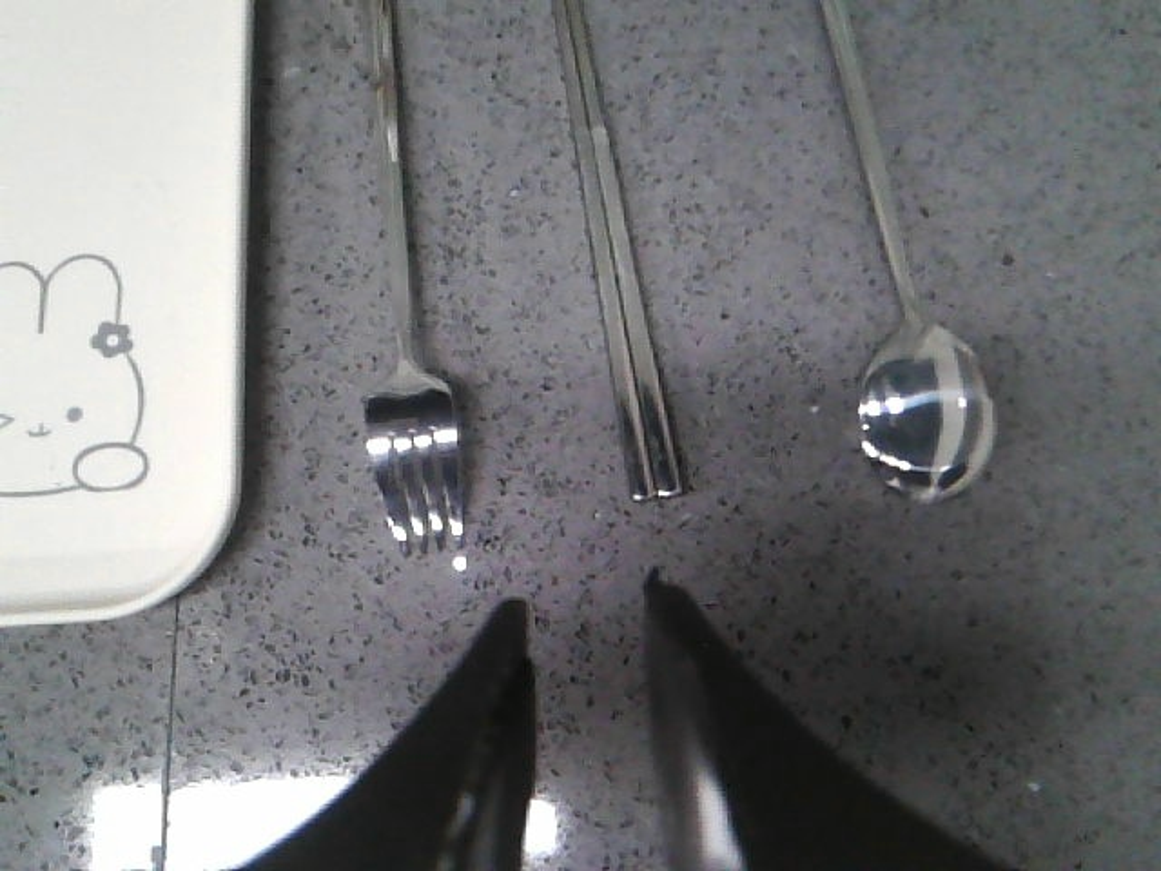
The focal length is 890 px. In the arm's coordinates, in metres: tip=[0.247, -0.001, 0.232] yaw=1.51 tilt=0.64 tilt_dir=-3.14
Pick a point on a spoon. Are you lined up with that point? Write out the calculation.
Spoon: at (926, 403)
Going straight down, the gripper lands at: (617, 663)
Error right in the picture ≈ 0.085 m
Error up in the picture ≈ 0.066 m
Picture right, in the arm's axes = (cos(yaw), sin(yaw)) = (cos(1.51), sin(1.51)) = (0.061, 0.998)
Picture up, in the arm's axes = (-sin(yaw), cos(yaw)) = (-0.998, 0.061)
Move = error right × picture right + error up × picture up = 0.085 × (0.061, 0.998) + 0.066 × (-0.998, 0.061) = (-0.061, 0.089) m
Goal = tip + move = (0.247, -0.001) + (-0.061, 0.089) = (0.186, 0.088) m
Distance to move = √((-0.061)² + 0.089²) = 0.108 m
Lined up (within 0.02 m)? 0.108 ≥ 0.02, so no
